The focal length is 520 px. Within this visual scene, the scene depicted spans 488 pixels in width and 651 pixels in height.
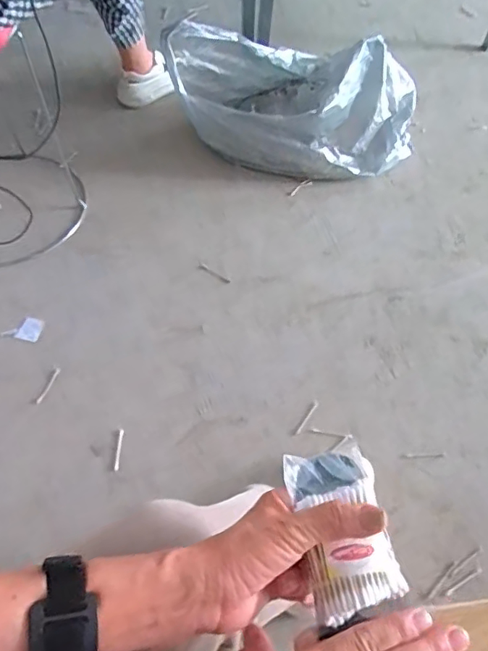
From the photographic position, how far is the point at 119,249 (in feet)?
3.687

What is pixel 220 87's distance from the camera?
1.253m

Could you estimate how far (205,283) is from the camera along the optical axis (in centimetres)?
110.1

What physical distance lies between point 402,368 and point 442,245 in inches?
13.58

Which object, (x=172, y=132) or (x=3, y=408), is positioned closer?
(x=3, y=408)

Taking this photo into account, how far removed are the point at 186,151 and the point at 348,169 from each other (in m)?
0.402

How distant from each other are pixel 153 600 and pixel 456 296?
3.171ft

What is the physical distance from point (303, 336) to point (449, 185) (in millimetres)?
582

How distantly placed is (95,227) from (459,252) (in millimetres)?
817

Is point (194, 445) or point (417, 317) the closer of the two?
point (194, 445)

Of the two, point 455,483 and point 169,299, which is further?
point 169,299

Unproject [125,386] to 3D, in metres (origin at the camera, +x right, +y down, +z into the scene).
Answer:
(-0.221, 0.113, 0.967)

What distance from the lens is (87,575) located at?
0.300 m

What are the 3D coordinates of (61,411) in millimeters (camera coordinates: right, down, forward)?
(-332, 156, 942)

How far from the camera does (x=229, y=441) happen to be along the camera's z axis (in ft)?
3.057

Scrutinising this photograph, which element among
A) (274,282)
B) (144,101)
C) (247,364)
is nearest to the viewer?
(247,364)

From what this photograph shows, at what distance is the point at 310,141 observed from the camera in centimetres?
117.8

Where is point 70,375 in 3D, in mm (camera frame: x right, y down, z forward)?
(-327, 94, 978)

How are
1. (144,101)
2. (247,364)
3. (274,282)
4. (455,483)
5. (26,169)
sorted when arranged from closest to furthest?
(455,483) < (247,364) < (274,282) < (26,169) < (144,101)

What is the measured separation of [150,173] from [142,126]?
0.189m

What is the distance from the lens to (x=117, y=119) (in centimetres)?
135.9

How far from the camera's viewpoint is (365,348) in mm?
1018

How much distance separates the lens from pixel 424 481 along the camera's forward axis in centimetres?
90.0
